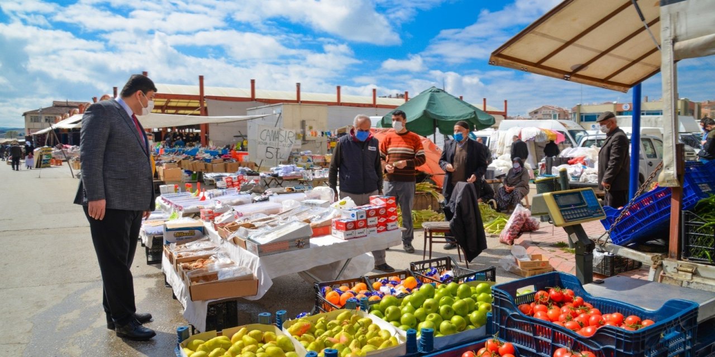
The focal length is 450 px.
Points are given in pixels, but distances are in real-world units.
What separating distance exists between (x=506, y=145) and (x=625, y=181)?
1227 cm

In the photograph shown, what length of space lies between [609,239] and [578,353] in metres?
2.80

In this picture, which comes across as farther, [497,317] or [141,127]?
[141,127]

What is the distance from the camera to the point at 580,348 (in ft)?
7.43

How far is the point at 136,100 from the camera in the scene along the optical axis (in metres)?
3.93

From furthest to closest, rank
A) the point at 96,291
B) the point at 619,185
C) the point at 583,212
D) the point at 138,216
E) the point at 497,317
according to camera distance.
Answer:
the point at 619,185, the point at 96,291, the point at 138,216, the point at 583,212, the point at 497,317

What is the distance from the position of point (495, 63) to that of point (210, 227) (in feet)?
12.4

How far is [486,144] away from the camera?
20141mm

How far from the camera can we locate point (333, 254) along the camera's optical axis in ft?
14.4

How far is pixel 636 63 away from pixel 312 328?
18.2 ft

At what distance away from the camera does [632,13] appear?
4707 mm

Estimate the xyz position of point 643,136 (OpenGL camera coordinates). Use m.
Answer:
(7.51, 1.09, -11.91)

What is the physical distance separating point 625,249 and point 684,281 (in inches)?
26.7

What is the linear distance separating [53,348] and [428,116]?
826 cm

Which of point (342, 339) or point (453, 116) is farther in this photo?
point (453, 116)

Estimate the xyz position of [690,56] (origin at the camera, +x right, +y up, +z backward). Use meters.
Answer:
(2.48, 0.91, -3.38)

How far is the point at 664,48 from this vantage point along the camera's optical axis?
11.5 ft

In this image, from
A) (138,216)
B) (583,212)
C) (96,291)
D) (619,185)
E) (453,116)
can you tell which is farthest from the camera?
(453,116)

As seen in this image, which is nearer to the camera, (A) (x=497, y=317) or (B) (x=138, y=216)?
(A) (x=497, y=317)

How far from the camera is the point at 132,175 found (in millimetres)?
3818

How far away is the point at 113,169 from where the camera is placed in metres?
3.71

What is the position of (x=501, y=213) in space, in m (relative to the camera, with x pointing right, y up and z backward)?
(3.20, -0.77, -10.05)

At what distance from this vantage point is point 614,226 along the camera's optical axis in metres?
4.17
